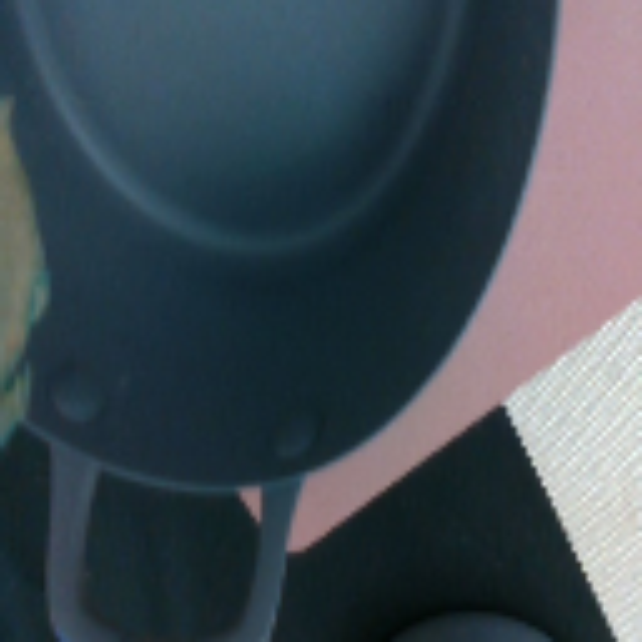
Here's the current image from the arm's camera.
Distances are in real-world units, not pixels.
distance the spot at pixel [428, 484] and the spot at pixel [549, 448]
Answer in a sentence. It's about 0.052 m.
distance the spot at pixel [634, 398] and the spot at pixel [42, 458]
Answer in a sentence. It's about 0.234 m.
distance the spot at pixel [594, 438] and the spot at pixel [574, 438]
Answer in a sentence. It's about 0.009 m.
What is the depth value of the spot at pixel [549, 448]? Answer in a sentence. The camera is 0.256 m from the spot at pixel [549, 448].
